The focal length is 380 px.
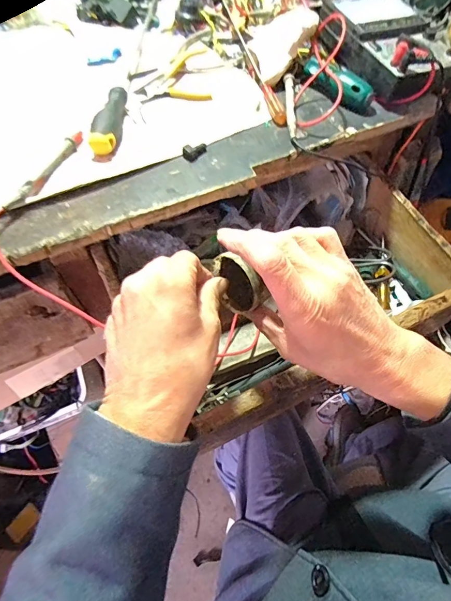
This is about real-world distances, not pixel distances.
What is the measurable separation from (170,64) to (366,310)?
408 mm

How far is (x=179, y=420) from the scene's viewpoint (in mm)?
233

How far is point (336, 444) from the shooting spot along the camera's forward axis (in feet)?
3.092

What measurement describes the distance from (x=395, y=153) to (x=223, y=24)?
0.309m

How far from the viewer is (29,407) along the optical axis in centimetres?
78.8

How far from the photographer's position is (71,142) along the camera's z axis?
0.406m

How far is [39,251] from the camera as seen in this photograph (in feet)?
1.157

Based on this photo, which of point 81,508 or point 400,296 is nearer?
point 81,508

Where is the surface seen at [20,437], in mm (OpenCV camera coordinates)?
(-426, 288, 800)

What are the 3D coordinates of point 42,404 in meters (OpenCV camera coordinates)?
(-0.383, 0.220, 0.801)

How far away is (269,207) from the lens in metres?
0.554

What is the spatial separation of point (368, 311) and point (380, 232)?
31.4 cm

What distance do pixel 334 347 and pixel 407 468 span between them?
41.1 cm

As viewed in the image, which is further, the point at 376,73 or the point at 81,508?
the point at 376,73

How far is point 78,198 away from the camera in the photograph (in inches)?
14.89

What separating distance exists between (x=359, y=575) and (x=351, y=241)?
41.2cm

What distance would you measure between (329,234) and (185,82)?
0.311 metres

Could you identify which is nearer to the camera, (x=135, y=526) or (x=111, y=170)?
(x=135, y=526)

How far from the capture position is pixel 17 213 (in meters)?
0.370

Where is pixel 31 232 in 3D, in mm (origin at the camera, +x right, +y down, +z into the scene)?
(-178, -62, 356)

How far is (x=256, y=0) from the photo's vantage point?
21.92 inches

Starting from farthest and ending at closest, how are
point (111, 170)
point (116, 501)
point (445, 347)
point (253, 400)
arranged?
point (445, 347) → point (111, 170) → point (253, 400) → point (116, 501)

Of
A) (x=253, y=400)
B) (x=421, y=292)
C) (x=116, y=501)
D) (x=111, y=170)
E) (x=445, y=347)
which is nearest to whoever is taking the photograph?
(x=116, y=501)
